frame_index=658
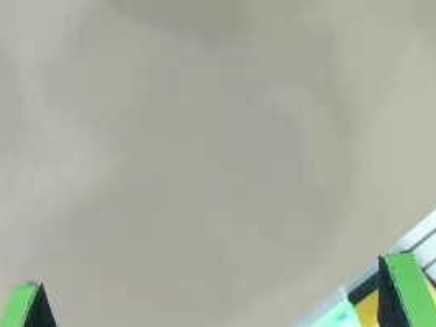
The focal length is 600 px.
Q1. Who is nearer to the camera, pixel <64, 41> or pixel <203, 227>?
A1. Pixel <64, 41> is nearer.

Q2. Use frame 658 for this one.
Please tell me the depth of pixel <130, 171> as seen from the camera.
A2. 353 mm, roughly.

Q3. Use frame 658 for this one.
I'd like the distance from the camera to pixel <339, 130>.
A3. Somewhere near 350 mm.

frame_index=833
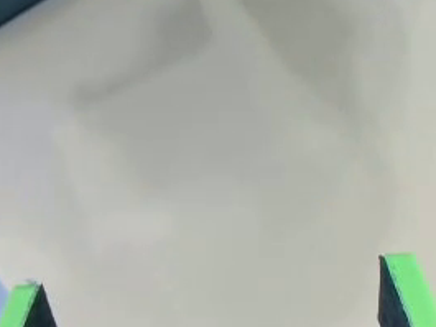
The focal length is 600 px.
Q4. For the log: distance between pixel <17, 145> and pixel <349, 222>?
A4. ~221 mm

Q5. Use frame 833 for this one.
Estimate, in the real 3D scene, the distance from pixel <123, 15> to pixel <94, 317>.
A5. Somewhere around 217 mm.

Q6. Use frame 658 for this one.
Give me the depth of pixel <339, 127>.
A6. Roughly 349 mm from the viewpoint.

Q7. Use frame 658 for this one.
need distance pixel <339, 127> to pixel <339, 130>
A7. About 2 mm, straight-line.

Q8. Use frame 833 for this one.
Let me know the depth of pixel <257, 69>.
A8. Approximately 348 mm.

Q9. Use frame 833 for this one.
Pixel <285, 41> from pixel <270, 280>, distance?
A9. About 160 mm apart.

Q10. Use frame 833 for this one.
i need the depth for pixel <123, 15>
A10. 341 mm.

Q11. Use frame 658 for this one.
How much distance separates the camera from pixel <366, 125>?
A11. Roughly 350 mm.

